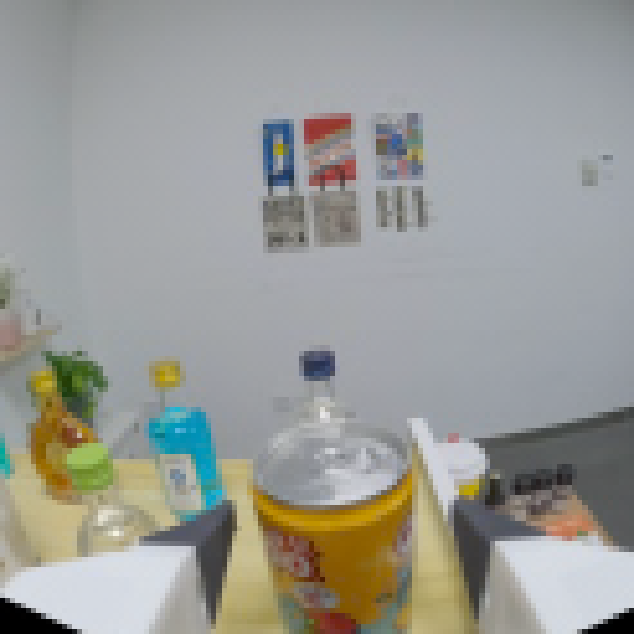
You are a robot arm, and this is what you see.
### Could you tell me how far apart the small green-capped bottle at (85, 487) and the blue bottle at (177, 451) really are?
0.1 m.

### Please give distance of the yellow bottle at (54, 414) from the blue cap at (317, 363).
0.2 m.

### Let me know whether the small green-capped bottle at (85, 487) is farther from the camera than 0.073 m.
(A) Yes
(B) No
(A)

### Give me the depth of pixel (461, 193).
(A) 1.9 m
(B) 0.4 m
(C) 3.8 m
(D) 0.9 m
(A)

